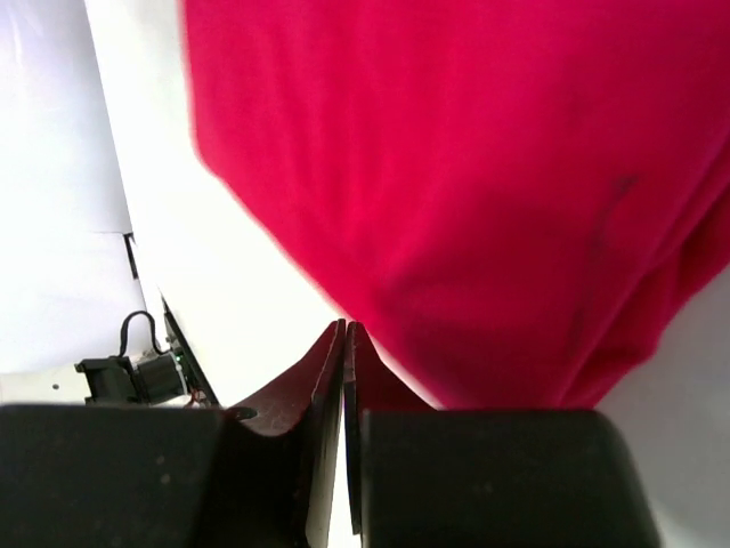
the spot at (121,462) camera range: 3.1 cm
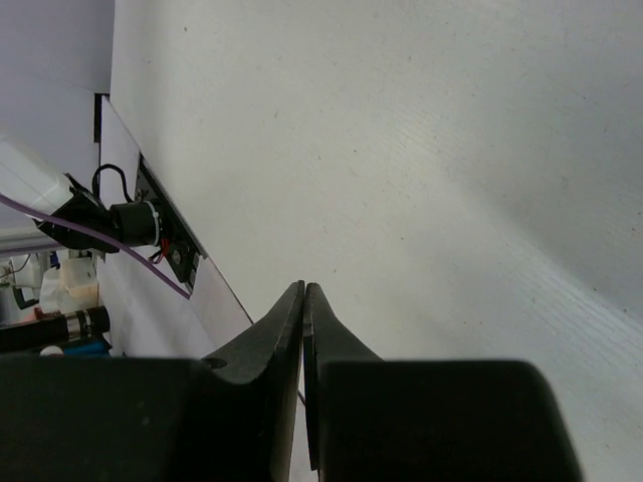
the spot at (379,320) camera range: 28.5 cm
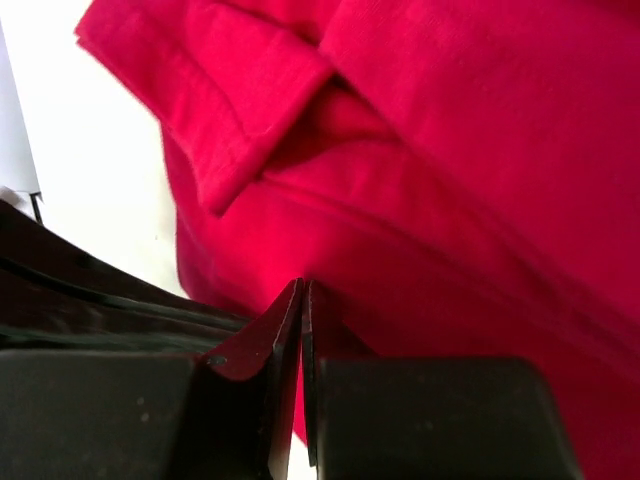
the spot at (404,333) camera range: 12.6 cm
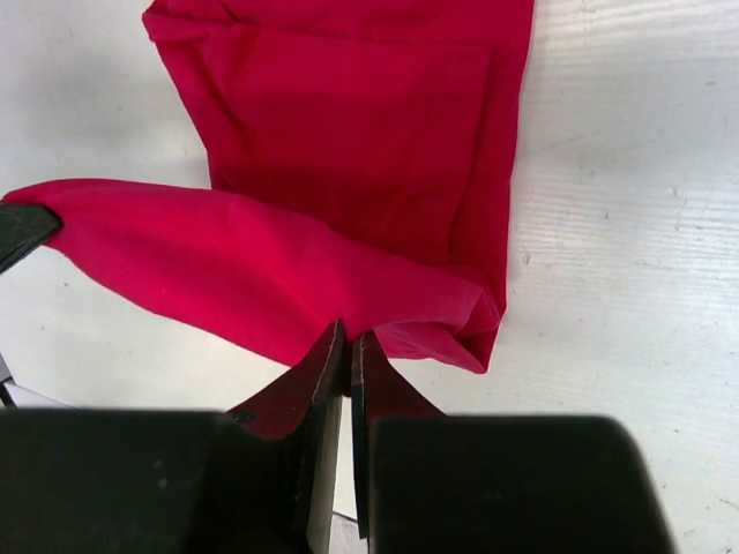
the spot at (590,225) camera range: 23.4 cm
